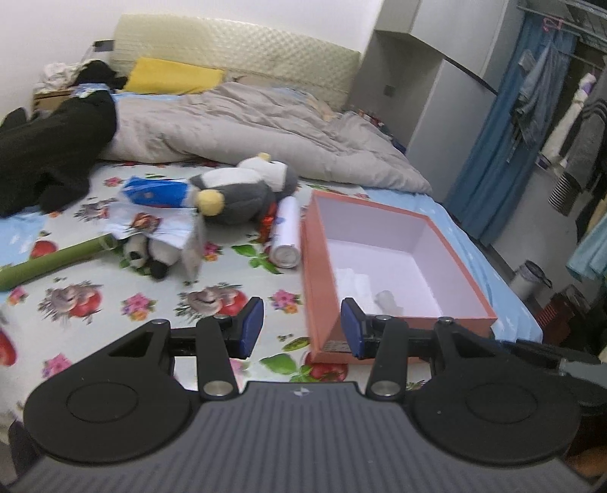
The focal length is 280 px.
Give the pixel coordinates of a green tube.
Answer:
(49,262)

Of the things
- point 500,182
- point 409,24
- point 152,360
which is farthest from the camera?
point 500,182

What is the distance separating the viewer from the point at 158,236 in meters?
0.432

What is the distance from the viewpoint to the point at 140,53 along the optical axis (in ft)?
4.609

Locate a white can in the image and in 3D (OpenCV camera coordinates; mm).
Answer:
[285, 231], at (-35, -12, 567)

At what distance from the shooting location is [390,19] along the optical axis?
59.92 inches

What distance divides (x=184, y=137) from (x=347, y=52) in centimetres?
169.6

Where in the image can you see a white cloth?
(353, 284)

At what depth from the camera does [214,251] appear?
54.0 centimetres

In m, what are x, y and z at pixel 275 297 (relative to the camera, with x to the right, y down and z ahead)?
(-0.047, 0.106, 0.491)

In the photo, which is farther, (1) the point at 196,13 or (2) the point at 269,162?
(1) the point at 196,13

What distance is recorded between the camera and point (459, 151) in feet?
7.040

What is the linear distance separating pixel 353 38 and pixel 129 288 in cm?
227.3

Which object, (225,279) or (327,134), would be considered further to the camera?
(327,134)

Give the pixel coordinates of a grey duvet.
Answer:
[235, 129]

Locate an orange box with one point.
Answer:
[317, 262]

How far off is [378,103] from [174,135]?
6.408ft

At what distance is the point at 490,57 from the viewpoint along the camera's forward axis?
1.528 meters

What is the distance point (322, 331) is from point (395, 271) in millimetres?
324

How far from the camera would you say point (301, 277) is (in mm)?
553

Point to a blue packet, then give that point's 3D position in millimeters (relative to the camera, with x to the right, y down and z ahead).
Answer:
(156,193), at (-268, -80, 467)

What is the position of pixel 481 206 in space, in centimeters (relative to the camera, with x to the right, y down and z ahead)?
(155.7, -27.5, 211.5)

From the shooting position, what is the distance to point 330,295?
377 mm
